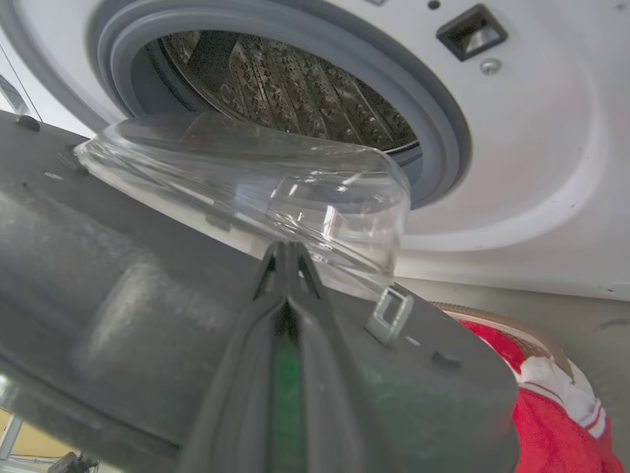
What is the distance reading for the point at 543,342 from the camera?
0.386 m

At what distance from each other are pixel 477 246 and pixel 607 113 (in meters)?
0.232

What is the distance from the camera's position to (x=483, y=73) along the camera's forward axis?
6.69 inches

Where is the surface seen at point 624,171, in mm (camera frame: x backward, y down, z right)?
(-186, -35, 169)

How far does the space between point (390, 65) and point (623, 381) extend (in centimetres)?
50.9

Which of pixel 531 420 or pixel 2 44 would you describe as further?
pixel 531 420

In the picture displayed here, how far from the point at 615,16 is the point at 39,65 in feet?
1.281

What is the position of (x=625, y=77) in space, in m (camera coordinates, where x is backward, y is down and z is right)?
(-0.131, -0.062, 0.121)

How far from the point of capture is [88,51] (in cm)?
23.4

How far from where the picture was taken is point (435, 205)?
34.2 cm

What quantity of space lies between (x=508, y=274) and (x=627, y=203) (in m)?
0.246

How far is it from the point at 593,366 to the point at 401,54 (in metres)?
0.501

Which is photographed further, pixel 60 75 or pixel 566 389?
pixel 566 389

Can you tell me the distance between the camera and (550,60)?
0.148 metres

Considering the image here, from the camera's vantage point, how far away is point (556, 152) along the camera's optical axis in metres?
0.211

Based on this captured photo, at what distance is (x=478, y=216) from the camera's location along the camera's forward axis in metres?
0.334

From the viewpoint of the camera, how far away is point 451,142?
0.235 meters

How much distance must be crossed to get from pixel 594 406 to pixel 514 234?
18.0 centimetres

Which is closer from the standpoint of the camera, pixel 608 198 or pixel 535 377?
pixel 608 198

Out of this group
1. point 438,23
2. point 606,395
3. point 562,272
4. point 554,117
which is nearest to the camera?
point 438,23

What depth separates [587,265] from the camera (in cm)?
34.4

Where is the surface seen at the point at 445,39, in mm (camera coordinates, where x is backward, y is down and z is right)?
(-157, -93, 61)

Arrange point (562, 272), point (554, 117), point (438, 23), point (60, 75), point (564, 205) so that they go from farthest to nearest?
point (562, 272), point (60, 75), point (564, 205), point (554, 117), point (438, 23)
